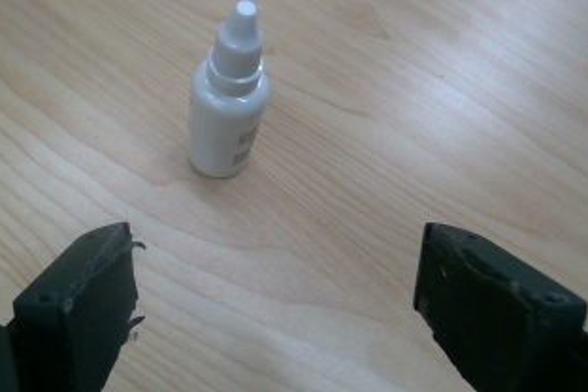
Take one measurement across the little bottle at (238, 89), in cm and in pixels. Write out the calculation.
Physical span ≈ 2.9 cm
Opposite edges: (191, 87), (268, 91)
Span in pixels = √((268 − 191)² + (91 − 87)²) = 77 px
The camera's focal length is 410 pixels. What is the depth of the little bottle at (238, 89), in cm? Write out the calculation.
Depth = focal length × physical span / span in pixels = 410 × 2.9 / 77 = 15.4 cm
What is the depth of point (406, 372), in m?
0.17
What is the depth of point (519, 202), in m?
0.22
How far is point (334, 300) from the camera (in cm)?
18.1
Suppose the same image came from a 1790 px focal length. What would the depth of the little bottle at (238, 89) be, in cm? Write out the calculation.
Depth = focal length × physical span / span in pixels = 1790 × 2.9 / 77 = 67.4 cm
